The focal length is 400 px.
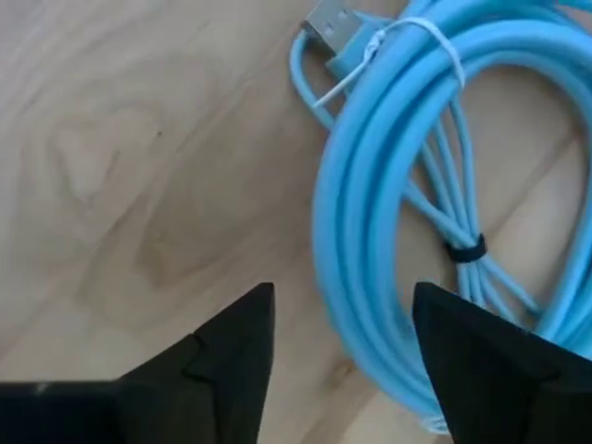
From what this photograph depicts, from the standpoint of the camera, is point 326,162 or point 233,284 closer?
point 326,162

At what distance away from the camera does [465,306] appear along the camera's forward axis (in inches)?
3.43

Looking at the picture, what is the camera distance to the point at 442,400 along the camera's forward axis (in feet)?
0.288

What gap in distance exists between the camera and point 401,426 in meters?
0.150

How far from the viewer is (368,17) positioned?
107mm

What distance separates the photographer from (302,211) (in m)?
0.124

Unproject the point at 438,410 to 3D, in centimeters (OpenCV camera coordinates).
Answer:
(4.5, 6.0, 12.4)

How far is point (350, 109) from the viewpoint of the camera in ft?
0.327

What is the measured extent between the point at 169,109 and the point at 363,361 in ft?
0.293

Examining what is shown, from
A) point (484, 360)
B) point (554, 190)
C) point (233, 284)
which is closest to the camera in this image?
point (484, 360)

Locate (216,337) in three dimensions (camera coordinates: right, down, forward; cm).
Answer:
(-1.5, 2.1, 7.4)

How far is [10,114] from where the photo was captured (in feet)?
0.331

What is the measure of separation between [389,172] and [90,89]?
80 mm

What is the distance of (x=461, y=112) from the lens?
120 mm

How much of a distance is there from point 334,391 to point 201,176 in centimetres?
8.7

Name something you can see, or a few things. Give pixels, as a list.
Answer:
- light-blue USB cable coil (500, 185)

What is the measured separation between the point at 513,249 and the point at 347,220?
81 mm

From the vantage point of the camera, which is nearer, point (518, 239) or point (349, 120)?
point (349, 120)
